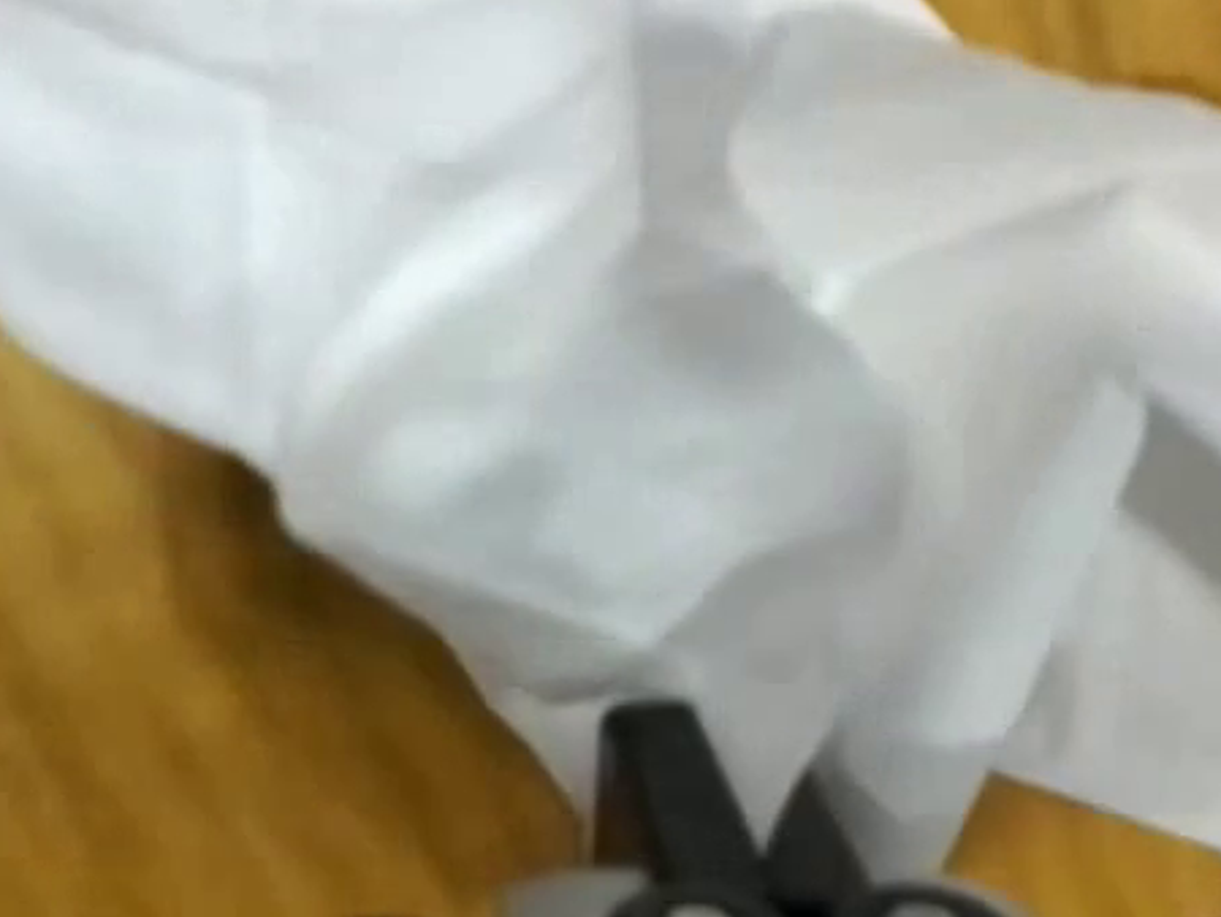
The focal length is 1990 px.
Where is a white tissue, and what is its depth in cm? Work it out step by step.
Pixel: (1089, 438)
Edge pixels: (558, 772), (966, 49)
Apparent span = √((966 - 558)² + (772 - 49)²) = 830 px
True span ≈ 6.8 cm
Distance from the camera = focal length × true span / apparent span = 1990 × 6.8 / 830 = 16.3 cm
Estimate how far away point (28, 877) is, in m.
0.194
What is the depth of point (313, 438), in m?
0.163
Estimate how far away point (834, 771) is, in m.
0.159
